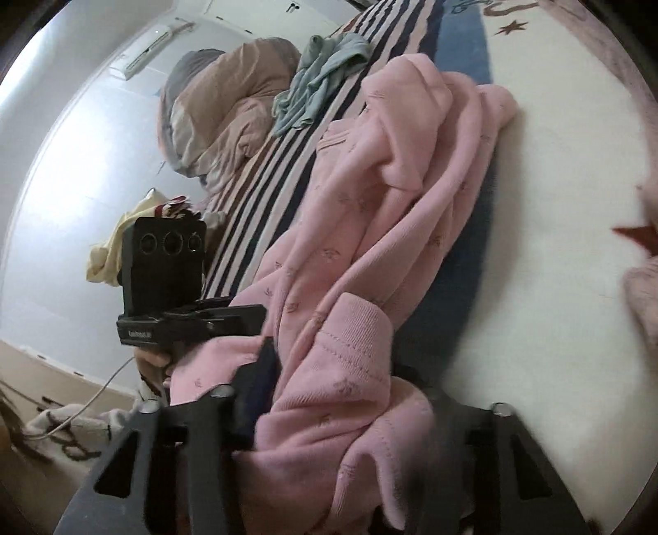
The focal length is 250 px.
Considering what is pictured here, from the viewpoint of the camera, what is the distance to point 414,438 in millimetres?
60

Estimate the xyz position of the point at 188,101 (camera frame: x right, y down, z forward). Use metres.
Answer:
(-0.412, -0.548, 0.552)

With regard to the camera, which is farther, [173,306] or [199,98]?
[199,98]

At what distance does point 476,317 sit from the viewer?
0.287ft

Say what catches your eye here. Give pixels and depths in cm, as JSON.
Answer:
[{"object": "brown duvet", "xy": [222, 123], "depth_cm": 62.6}, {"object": "light blue garment", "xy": [321, 82], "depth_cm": 35.4}]

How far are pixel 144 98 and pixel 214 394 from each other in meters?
3.072

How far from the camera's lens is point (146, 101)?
1636mm

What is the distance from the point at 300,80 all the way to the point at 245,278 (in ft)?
1.363

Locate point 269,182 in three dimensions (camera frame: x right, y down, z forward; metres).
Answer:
(-0.086, -0.158, 0.381)

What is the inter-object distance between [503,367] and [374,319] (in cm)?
5.3

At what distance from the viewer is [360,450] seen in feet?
0.203

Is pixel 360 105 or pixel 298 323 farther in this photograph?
pixel 360 105

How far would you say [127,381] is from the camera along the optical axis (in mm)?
1697

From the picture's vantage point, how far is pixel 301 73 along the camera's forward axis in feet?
1.270

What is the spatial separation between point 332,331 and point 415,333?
0.049m

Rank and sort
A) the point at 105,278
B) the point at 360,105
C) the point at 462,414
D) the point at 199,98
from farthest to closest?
the point at 199,98
the point at 105,278
the point at 360,105
the point at 462,414

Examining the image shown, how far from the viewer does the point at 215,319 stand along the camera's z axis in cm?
13.6

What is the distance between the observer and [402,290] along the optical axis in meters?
0.092
